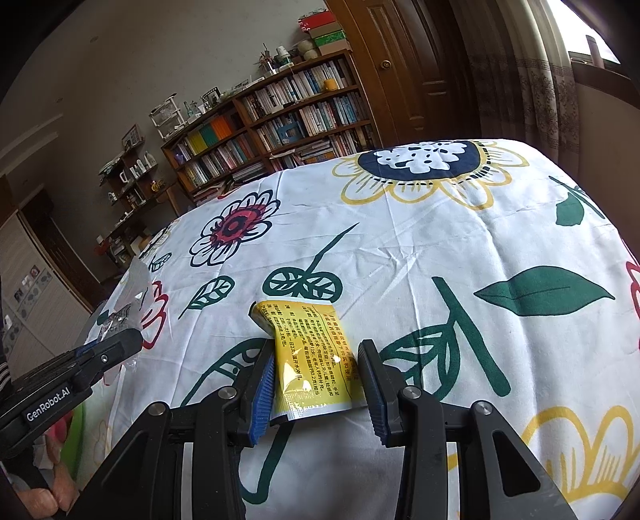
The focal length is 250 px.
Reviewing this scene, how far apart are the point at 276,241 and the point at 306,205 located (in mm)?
61

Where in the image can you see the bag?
(132,296)

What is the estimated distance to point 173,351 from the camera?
184 millimetres

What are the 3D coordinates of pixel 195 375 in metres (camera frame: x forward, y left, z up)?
(0.158, 0.094, -0.070)

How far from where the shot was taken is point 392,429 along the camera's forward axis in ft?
0.209

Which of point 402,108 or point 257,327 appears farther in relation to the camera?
point 402,108

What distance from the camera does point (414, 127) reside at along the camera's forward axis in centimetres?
139.6

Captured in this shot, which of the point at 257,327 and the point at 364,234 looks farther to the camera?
the point at 364,234

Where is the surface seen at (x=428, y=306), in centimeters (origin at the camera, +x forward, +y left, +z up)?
(13.1, -6.1, -1.4)

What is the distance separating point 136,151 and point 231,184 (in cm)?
126.4

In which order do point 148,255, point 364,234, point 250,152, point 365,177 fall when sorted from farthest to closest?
point 250,152, point 148,255, point 365,177, point 364,234

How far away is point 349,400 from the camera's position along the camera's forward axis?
4.08 inches

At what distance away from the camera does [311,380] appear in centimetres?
10.1

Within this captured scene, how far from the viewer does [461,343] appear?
10.9 cm

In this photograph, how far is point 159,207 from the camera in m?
2.155

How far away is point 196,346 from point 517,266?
0.789ft

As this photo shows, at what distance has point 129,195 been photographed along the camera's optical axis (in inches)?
77.39

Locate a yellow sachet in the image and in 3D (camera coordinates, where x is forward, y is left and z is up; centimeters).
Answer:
(312, 352), at (11.1, 0.4, -3.3)

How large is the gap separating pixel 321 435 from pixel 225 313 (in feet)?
0.413
